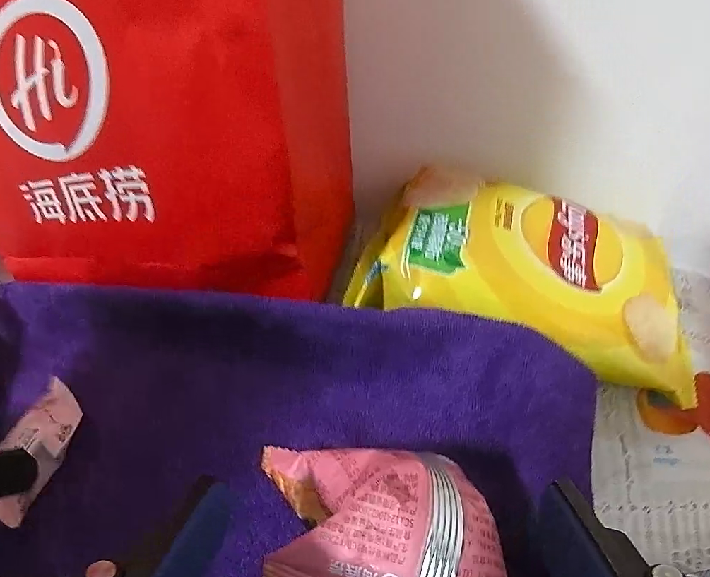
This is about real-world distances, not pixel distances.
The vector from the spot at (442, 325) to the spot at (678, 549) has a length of 15.0 cm.
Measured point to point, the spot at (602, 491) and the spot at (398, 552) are 11.6 cm apart.
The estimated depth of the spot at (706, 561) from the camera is 11.5 cm.
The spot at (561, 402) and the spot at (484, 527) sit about 6.9 cm from each other.
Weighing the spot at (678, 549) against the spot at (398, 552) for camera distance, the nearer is the spot at (398, 552).
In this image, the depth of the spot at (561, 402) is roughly 14.7 cm.
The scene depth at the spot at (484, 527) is 9.8 cm.
